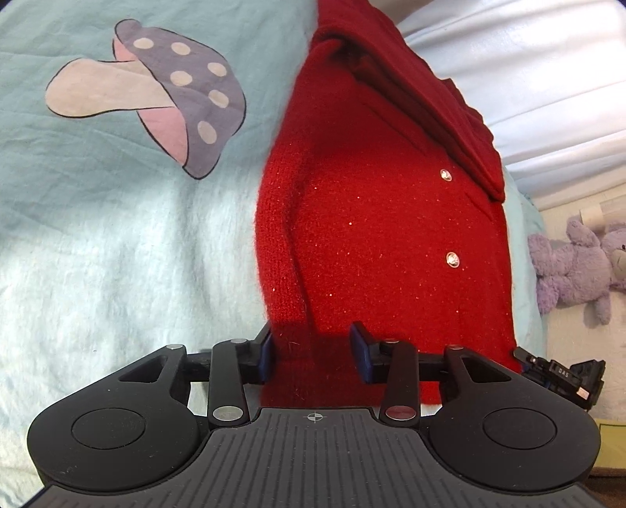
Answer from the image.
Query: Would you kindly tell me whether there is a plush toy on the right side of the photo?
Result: Yes, there is a plush toy on the right side.
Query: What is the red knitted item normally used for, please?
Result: Wearing to keep warm
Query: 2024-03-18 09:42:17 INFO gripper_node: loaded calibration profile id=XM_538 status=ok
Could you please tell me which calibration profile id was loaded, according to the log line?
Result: XM_538
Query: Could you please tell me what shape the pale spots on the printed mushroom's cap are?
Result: Round to oval
Query: Which of the surface at [313, 35] and the pale blue bed sheet @ [117, 254] is the camera farther from? Answer in a sentence.
Result: It's the surface at [313, 35].
